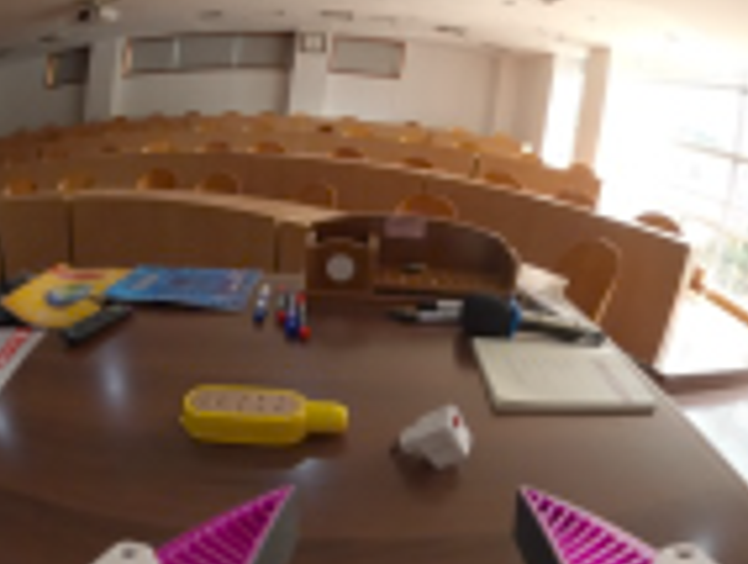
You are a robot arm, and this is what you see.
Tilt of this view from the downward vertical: 71°
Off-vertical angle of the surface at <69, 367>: 90°
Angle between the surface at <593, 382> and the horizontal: 2°
